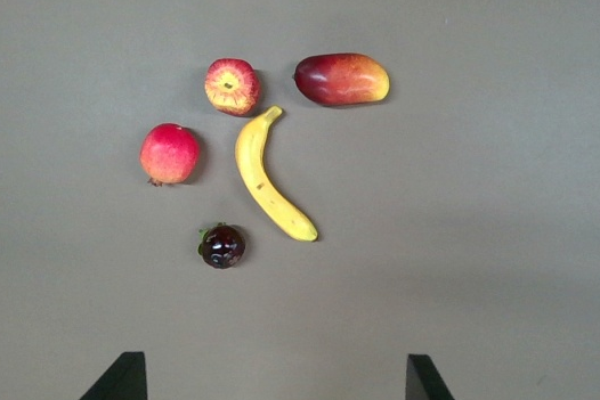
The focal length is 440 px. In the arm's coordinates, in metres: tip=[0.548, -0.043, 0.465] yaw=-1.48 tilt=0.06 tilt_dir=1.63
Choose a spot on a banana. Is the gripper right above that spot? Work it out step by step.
Banana: at (289, 217)
Spot straight below the gripper: (315, 226)
Offset right in the picture ~ -0.036 m
Offset up in the picture ~ 0.015 m
Picture right, in the arm's axes = (cos(yaw), sin(yaw)) = (cos(-1.48), sin(-1.48)) = (0.091, -0.996)
Picture up, in the arm's axes = (-sin(yaw), cos(yaw)) = (0.996, 0.091)
Move = offset right * picture right + offset up * picture up = -0.036 * (0.091, -0.996) + 0.015 * (0.996, 0.091) = (0.012, 0.037) m
New position = tip + move = (0.548, -0.043) + (0.012, 0.037) = (0.560, -0.006) m
Distance to move = sqrt(0.012**2 + 0.037**2) = 0.039 m
Lined up (within 0.02 m)? 0.039 >= 0.02, so no
